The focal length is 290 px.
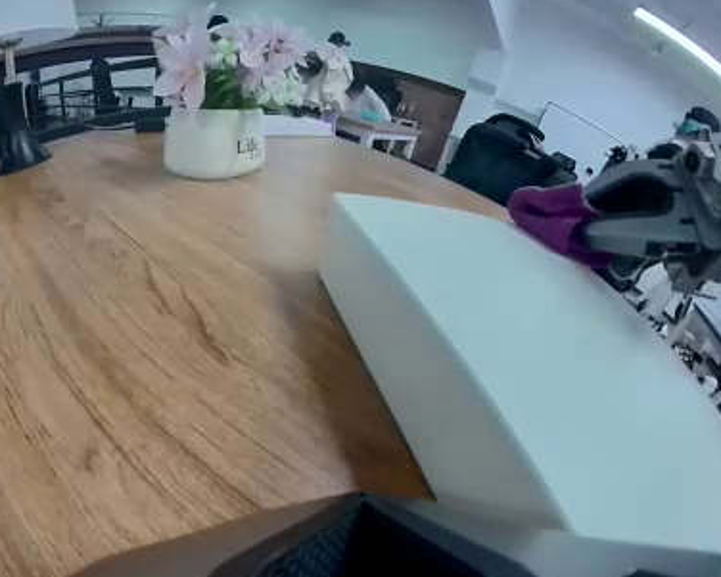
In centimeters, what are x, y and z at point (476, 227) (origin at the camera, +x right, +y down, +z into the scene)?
(7.9, -4.4, 19.4)

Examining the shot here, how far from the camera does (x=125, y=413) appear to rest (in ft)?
0.32

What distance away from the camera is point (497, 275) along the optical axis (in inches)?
5.78

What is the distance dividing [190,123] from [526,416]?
0.38 metres

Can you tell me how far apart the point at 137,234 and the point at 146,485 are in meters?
0.20

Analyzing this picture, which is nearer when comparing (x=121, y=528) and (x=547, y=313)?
(x=121, y=528)

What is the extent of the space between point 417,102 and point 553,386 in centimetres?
446.9

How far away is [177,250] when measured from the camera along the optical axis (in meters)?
0.20

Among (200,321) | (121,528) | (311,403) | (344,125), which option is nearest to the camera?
(121,528)

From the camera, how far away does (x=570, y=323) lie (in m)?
0.13

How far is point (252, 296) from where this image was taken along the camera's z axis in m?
0.17

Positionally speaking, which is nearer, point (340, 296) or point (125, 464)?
point (125, 464)

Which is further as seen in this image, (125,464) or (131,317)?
(131,317)

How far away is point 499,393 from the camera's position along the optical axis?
9.3 cm

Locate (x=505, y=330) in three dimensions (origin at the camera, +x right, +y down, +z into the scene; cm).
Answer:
(6.3, 1.7, 11.7)

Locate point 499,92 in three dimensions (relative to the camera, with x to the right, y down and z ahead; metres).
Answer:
(1.756, -2.611, 3.344)

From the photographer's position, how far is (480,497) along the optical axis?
86mm

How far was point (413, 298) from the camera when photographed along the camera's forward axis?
0.396 ft

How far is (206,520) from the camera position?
7.4 centimetres

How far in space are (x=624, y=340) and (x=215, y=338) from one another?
237 millimetres

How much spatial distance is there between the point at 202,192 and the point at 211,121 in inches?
3.16

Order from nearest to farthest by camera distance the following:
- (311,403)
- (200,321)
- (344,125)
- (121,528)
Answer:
1. (121,528)
2. (311,403)
3. (200,321)
4. (344,125)
